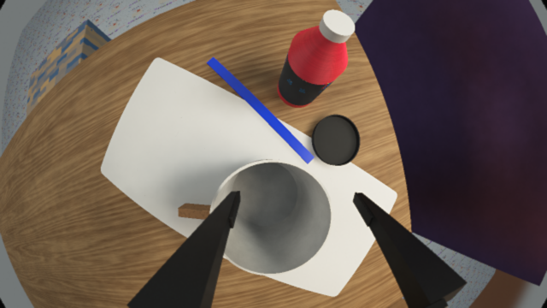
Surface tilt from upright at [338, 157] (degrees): 90
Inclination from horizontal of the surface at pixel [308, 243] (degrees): 90
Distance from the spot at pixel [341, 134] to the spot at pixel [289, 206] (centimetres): 15.0
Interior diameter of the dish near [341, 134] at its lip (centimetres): 8.3
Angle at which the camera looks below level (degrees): 84
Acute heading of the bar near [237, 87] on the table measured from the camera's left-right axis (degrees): 45
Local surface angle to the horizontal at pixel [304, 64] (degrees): 62
